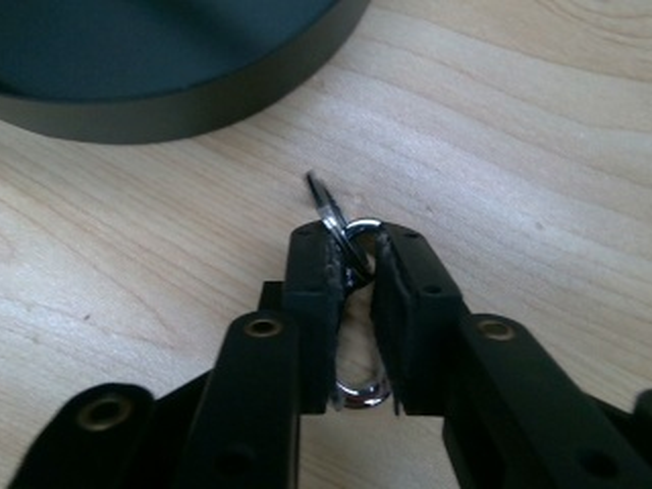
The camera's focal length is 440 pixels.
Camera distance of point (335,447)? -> 0.115 m
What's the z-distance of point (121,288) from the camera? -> 0.113 m
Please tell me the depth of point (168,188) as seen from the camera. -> 0.116 m
